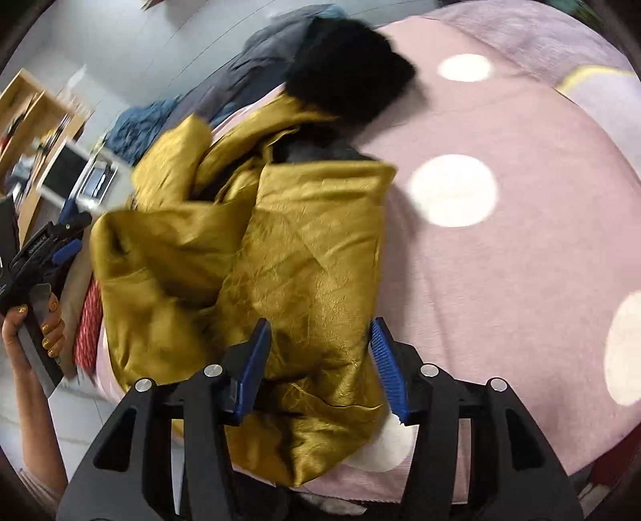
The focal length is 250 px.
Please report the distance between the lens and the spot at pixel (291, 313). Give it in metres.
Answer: 0.131 metres
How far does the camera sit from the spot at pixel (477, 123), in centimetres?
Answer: 15.3 centimetres
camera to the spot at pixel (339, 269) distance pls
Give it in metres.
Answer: 0.128 metres
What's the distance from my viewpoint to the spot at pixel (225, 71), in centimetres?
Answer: 69.7 centimetres
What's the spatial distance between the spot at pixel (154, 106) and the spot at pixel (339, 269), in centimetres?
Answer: 205.4 centimetres
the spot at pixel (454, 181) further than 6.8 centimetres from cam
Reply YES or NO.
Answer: YES
